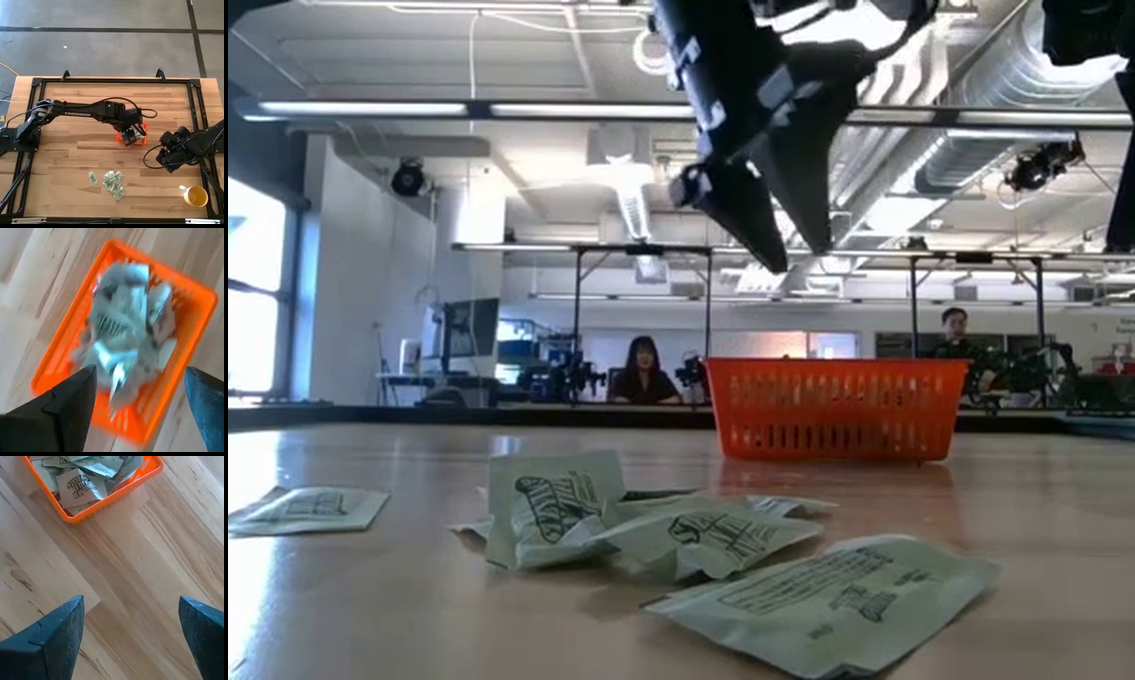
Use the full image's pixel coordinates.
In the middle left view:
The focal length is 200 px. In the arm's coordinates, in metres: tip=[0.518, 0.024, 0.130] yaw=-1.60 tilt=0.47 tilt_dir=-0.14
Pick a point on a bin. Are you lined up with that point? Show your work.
Bin: at (190, 306)
Going straight down, the gripper lands at: (133, 372)
Error right in the image ≈ 0.061 m
Error up in the image ≈ 0.068 m
Image right, in the arm's axes = (cos(yaw), sin(yaw)) = (cos(-1.60), sin(-1.60)) = (-0.029, -1.000)
Image up, in the arm's axes = (-sin(yaw), cos(yaw)) = (1.000, -0.029)
Move = error right × image right + error up × image up = 0.061 × (-0.029, -1.000) + 0.068 × (1.000, -0.029) = (0.066, -0.063) m
New position = tip + move = (0.518, 0.024) + (0.066, -0.063) = (0.584, -0.039) m
Distance to move = √(0.066² + (-0.063)²) = 0.091 m
Lined up (within 0.02 m)? 0.091 ≥ 0.02, so no
